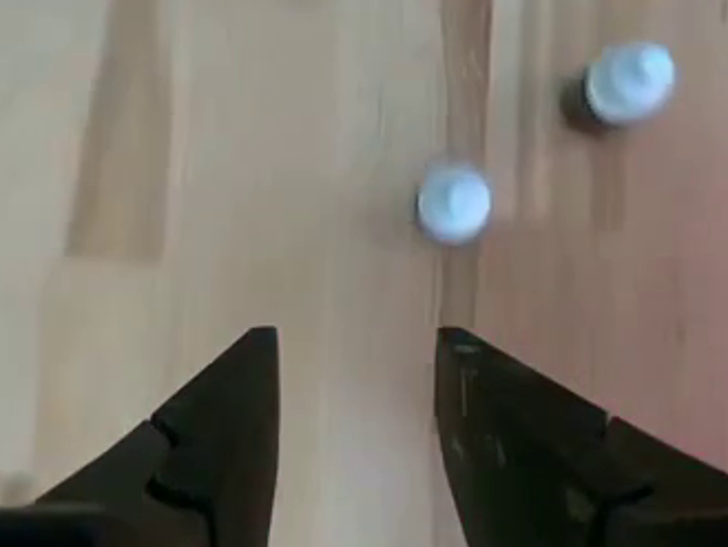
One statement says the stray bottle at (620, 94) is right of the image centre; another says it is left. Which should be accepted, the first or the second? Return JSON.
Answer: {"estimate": "the first"}
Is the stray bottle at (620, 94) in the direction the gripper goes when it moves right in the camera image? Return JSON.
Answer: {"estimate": "yes"}
